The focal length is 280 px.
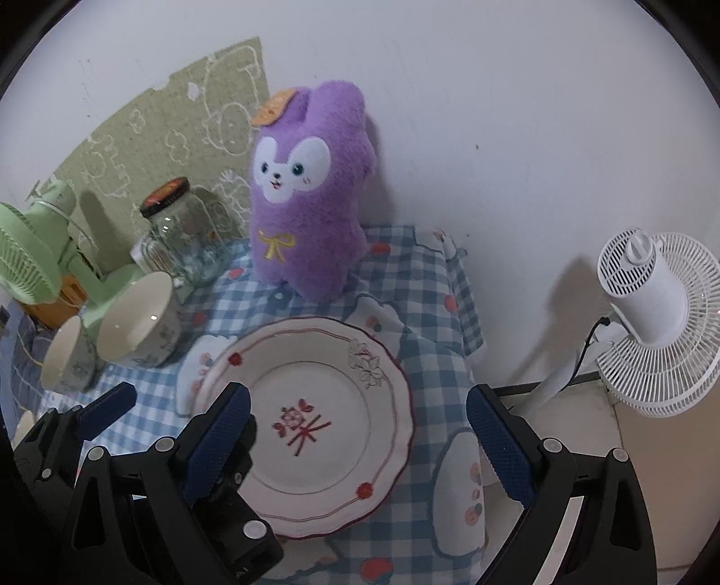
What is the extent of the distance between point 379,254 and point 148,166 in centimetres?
35.8

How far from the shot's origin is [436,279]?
28.6 centimetres

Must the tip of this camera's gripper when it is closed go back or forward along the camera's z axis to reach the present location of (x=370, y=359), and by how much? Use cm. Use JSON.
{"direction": "forward", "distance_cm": 8.0}

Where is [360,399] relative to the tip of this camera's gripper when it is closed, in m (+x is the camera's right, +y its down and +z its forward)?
(0.001, 0.034, 0.080)

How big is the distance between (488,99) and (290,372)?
350 millimetres

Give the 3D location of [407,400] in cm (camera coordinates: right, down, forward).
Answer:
(3.4, 6.2, 18.0)

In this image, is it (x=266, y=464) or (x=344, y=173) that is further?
(x=344, y=173)

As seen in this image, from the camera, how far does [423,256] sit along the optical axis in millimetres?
308

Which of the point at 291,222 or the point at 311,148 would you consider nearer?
the point at 311,148

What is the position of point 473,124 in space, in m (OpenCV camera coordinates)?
(0.130, -0.207, 0.242)

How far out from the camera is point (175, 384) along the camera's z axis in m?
0.245

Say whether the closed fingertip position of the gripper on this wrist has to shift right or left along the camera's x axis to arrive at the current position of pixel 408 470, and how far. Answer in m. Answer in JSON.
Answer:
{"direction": "right", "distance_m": 0.036}

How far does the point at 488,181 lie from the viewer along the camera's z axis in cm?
29.5

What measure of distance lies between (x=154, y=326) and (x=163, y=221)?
0.130 meters

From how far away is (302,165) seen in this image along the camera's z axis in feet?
0.688

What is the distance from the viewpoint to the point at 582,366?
327 mm

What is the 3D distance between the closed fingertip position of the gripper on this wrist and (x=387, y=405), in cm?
7.0

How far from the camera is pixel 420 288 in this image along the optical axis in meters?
0.279

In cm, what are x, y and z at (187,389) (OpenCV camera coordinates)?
(-17.5, 8.3, 23.9)

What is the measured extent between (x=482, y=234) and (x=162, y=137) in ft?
1.533

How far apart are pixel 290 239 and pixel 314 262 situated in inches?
1.25

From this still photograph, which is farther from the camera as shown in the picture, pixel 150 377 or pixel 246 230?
pixel 246 230

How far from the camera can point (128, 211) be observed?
326mm

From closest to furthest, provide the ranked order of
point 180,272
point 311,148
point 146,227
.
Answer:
1. point 311,148
2. point 180,272
3. point 146,227

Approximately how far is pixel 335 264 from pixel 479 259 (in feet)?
0.837

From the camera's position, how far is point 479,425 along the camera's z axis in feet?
0.310

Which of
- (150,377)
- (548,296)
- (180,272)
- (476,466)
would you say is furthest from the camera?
(548,296)
